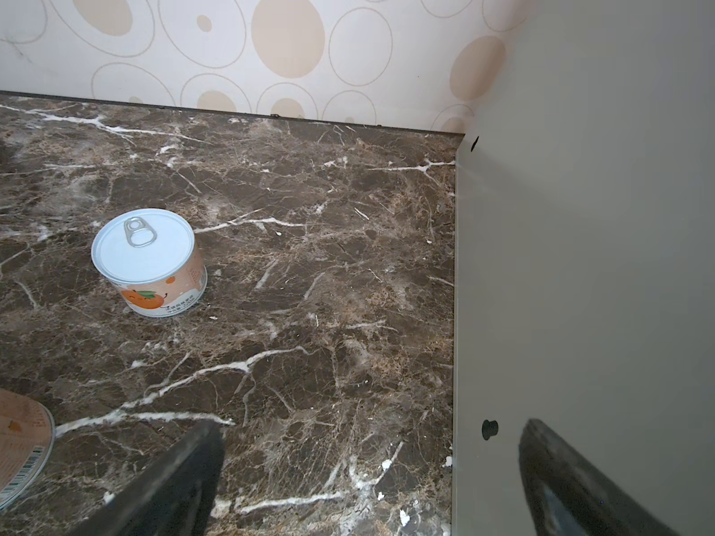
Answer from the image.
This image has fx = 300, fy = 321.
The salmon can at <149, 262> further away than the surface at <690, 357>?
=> Yes
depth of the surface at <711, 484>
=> The surface at <711, 484> has a depth from the camera of 0.107m.
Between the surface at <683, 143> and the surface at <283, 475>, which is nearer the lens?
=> Of the surface at <283, 475> and the surface at <683, 143>, nearest the camera position is the surface at <683, 143>.
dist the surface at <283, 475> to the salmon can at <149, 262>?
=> The actual distance between the surface at <283, 475> and the salmon can at <149, 262> is close to 0.202m.
